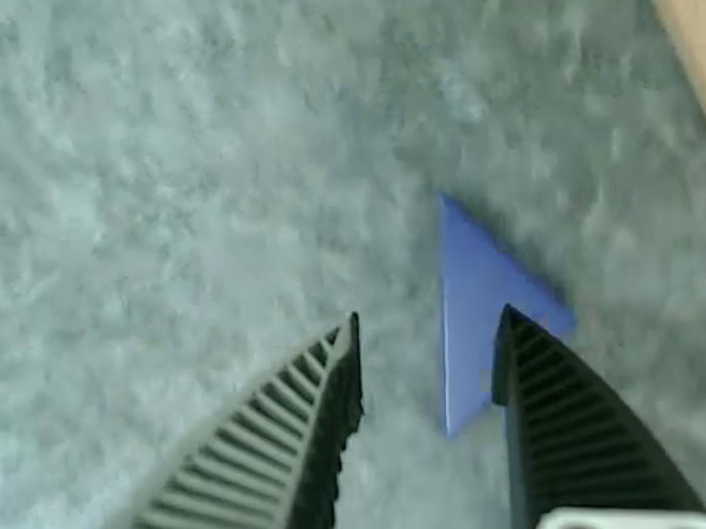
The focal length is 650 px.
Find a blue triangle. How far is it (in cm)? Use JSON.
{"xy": [483, 281], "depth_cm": 16.4}
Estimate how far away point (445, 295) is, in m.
0.17
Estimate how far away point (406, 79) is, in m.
0.16
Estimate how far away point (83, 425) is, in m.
0.18
